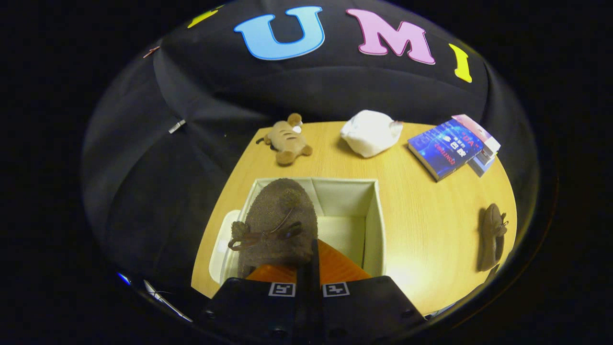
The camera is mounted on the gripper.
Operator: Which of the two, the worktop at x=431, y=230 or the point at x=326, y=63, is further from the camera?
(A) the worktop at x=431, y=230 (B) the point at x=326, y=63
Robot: B
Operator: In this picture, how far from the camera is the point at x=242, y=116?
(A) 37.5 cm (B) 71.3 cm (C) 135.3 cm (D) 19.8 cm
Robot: B
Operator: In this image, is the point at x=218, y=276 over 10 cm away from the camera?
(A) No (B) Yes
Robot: B
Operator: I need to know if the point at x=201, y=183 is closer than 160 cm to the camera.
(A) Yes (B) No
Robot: A
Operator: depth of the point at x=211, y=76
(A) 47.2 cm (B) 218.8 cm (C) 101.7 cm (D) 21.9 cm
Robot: A
